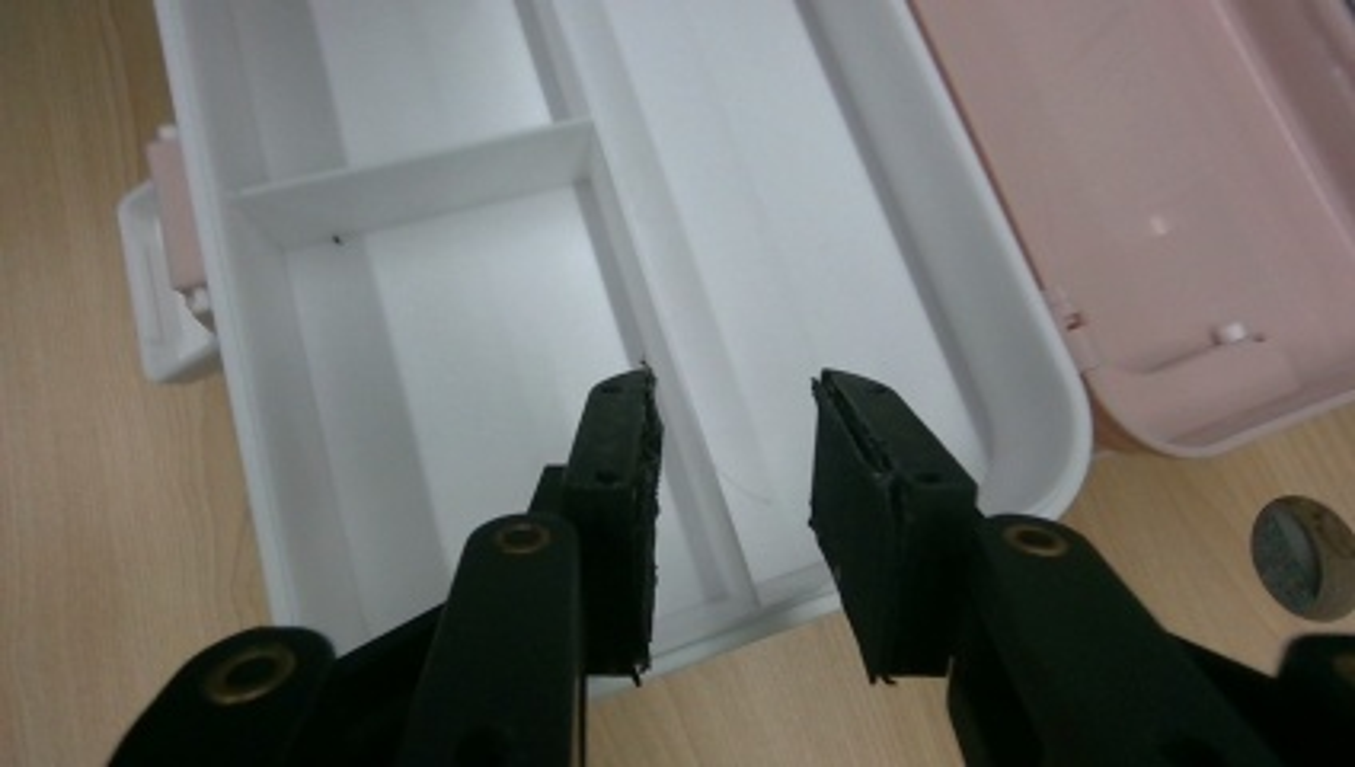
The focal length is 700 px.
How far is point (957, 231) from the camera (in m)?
0.158
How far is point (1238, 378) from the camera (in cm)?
18.4
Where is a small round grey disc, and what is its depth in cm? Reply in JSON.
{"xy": [1302, 554], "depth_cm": 28.3}
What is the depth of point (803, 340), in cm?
16.4
